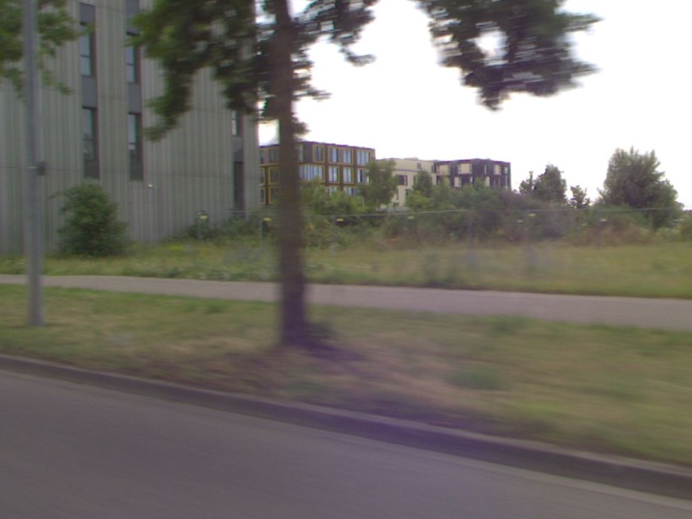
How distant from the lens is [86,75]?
38360 millimetres

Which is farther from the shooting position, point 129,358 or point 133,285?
point 133,285

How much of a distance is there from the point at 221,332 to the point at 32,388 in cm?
285

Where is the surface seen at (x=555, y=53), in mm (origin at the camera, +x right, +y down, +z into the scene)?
(1808, -1723, 6088)

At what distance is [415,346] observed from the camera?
8.73m

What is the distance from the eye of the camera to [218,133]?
144 ft

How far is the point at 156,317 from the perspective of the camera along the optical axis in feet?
41.3

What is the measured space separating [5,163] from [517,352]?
32.7m

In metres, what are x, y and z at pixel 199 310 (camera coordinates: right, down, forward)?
(-2.41, 0.82, 13.26)

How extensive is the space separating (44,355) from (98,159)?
103 feet

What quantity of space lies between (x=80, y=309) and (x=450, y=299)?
6.56 metres

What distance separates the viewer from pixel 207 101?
43.2 metres

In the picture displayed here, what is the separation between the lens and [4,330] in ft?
36.8

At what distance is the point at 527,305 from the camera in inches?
463

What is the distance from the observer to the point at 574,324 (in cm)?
949

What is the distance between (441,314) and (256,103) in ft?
13.4

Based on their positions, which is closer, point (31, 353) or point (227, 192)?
point (31, 353)

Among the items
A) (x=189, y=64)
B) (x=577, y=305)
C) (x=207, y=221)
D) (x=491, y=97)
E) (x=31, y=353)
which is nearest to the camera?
(x=491, y=97)

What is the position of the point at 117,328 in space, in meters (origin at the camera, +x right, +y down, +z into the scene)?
(-3.17, 0.93, 11.35)

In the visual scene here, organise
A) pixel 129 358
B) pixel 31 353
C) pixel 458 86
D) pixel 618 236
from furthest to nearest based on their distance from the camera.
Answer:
pixel 618 236 > pixel 31 353 > pixel 129 358 > pixel 458 86

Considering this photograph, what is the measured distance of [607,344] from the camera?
8438 millimetres

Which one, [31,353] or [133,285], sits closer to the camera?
[31,353]

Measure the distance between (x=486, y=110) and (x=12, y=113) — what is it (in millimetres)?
33679
